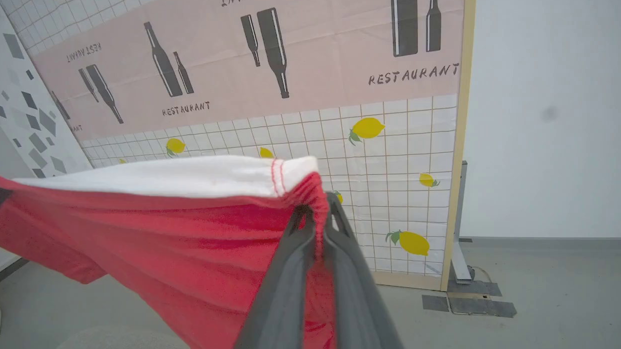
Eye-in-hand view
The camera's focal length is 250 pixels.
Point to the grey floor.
column 540, row 276

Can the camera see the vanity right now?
no

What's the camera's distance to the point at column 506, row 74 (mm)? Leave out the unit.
535

